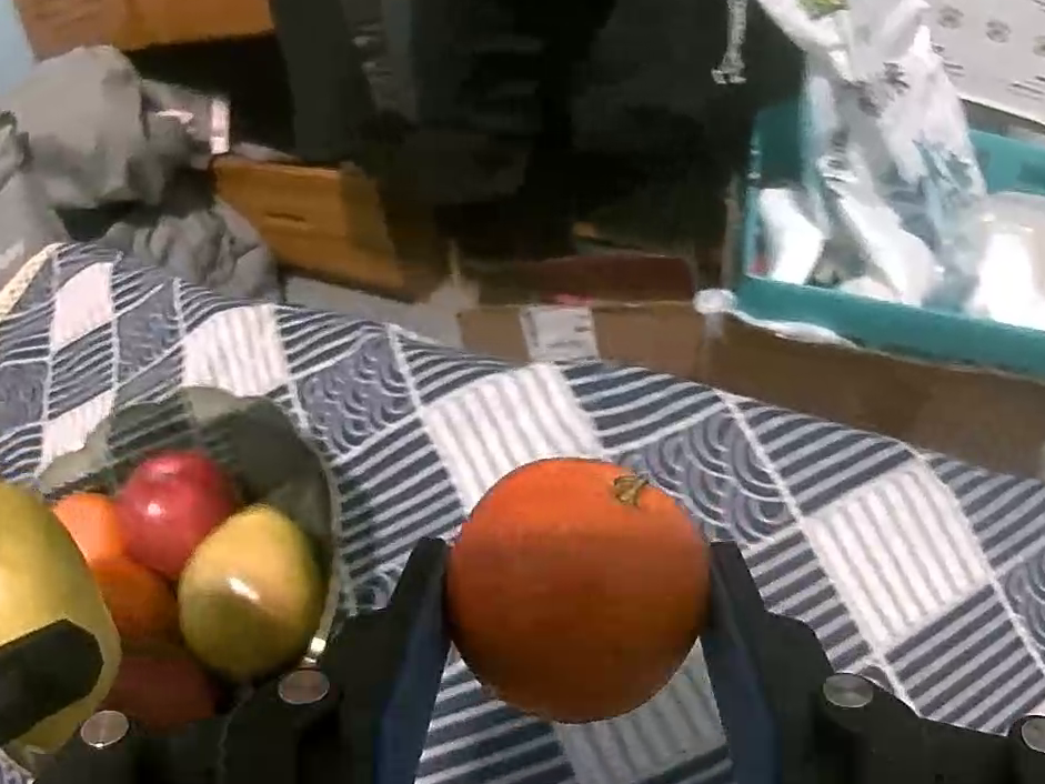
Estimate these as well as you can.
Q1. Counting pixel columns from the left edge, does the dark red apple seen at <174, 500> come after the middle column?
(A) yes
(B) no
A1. B

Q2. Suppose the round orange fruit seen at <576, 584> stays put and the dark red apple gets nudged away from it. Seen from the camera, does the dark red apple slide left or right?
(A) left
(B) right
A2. A

